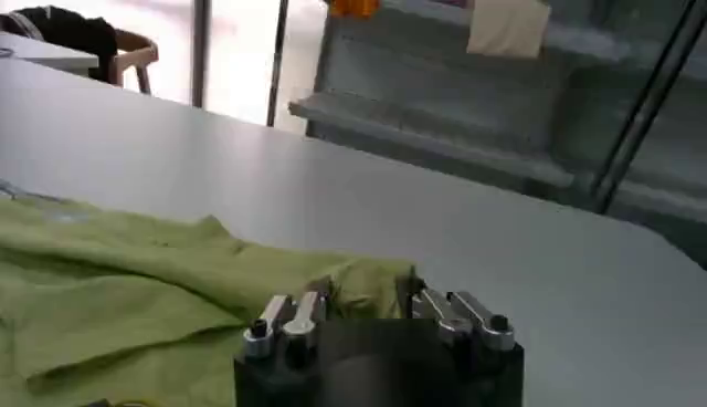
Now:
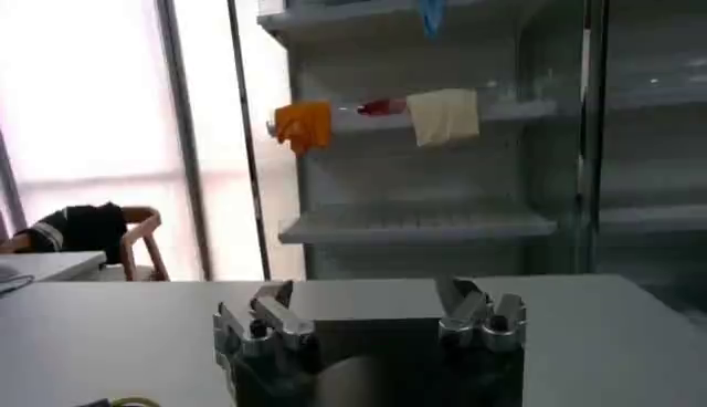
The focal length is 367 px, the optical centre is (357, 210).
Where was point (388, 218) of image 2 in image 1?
[405, 122]
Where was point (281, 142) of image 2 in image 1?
[319, 1]
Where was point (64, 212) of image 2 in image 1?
[47, 11]
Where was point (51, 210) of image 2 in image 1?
[29, 6]
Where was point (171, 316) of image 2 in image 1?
[177, 131]
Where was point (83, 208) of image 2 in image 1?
[70, 14]
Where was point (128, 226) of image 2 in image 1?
[119, 51]
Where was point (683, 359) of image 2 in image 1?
out of view
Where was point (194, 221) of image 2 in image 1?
[194, 70]
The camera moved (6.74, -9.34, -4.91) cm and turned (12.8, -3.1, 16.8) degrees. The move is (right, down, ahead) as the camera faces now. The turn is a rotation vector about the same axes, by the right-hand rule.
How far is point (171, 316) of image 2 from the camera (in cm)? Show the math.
Same point in image 1: (177, 131)
Lens distortion: small
Without the rotation = (177, 131) rotated by (-12.8, 3.1, -16.8) degrees = (199, 264)
Disparity in y = 264 - 316 = -52 px
Pixels from centre = 264 - 210 = 54 px
Depth = (focal length * move down - pixels from centre * move ahead) / disparity = (367 * (-9.34) - 54 * (-4.91)) / (-52) = (-3427.78 - (-265.14)) / (-52) = -3162.64 / (-52) = 60.8 cm
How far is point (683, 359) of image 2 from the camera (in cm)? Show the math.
Same point in image 1: out of view, so can't triangulate
Estimated depth: about 39.7 cm
